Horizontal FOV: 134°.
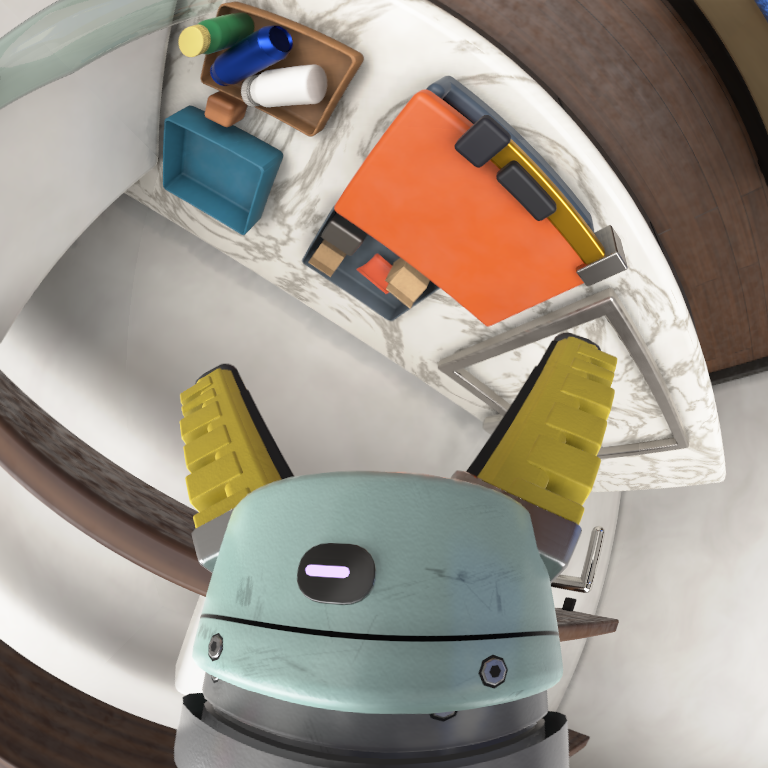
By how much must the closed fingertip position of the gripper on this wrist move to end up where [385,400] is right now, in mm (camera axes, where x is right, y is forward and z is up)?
(1, 808, -48)

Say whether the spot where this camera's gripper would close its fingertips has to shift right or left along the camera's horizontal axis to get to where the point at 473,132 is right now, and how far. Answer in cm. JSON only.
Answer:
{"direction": "right", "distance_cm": 6.7}

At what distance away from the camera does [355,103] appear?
31.7 centimetres

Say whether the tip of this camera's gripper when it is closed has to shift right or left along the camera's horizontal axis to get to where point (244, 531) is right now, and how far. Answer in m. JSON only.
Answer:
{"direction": "left", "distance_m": 0.025}

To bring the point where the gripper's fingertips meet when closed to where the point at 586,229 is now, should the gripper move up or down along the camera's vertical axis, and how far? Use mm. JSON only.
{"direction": "up", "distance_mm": 145}

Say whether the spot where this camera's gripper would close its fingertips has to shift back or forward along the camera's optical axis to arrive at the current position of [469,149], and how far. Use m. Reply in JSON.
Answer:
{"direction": "forward", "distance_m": 0.093}

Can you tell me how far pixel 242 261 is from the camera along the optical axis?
0.711 m

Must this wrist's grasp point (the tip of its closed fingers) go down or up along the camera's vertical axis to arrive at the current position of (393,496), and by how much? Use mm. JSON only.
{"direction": "down", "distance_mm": 16}

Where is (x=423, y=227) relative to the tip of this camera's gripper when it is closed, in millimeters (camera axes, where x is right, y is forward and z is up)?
(40, 209, 169)

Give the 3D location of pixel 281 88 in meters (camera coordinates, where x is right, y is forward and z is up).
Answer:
(-0.123, 0.267, 0.355)

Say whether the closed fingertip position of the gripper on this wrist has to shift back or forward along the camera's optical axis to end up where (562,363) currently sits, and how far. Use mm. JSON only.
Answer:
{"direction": "back", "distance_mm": 32}

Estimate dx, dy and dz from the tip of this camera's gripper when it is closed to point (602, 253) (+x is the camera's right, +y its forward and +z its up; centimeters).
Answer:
(21.4, 13.9, 12.8)

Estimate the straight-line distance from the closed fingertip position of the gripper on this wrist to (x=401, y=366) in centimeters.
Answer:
78.1

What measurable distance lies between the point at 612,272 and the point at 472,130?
7.72 inches

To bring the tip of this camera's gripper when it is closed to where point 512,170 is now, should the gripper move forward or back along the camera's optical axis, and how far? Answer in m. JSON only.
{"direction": "forward", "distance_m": 0.100}

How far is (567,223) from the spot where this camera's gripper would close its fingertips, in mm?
262

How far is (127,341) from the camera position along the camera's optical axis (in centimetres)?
60.5

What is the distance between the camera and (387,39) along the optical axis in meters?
0.226
